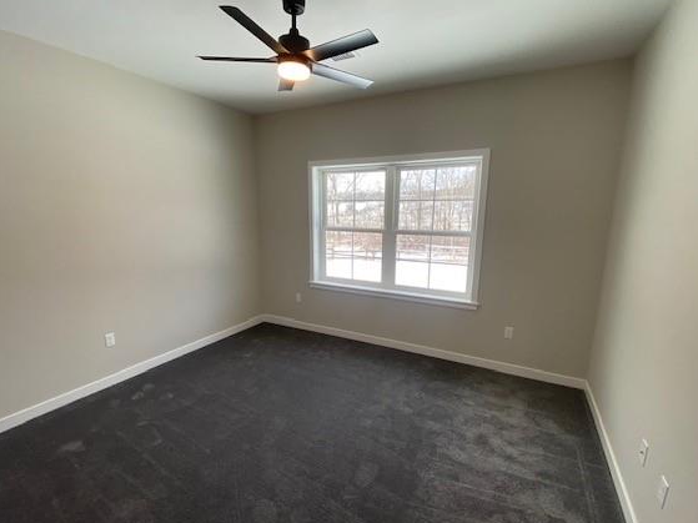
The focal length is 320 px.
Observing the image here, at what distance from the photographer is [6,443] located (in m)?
2.04

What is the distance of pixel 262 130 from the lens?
393 centimetres

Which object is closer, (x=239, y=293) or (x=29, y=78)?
(x=29, y=78)

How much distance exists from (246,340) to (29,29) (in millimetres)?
2995

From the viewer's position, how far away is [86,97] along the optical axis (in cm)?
248

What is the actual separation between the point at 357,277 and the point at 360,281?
0.06 meters

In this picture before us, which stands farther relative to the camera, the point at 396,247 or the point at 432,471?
the point at 396,247

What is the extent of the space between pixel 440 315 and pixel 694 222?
6.94 ft

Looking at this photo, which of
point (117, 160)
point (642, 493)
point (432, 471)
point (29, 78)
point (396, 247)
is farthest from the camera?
point (396, 247)

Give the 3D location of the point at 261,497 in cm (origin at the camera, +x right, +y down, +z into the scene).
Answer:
(-45, 123, 164)

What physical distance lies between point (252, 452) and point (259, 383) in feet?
2.72

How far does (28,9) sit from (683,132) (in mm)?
3452

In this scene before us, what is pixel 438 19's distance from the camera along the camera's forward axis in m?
1.91

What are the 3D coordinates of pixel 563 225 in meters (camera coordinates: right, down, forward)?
(1.76, -0.29, 2.57)

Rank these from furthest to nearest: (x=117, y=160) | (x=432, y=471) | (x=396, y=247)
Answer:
(x=396, y=247) > (x=117, y=160) > (x=432, y=471)

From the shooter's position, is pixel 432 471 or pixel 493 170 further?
pixel 493 170

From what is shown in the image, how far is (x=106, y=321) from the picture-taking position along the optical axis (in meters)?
2.70

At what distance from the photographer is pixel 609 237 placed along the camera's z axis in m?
2.40

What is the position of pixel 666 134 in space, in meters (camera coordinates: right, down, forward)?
(1.61, -0.64, 1.60)

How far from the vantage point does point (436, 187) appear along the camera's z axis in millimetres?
3149

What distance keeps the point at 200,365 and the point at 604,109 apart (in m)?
4.05

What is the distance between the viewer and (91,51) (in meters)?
2.38

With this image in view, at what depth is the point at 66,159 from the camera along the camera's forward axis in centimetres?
240
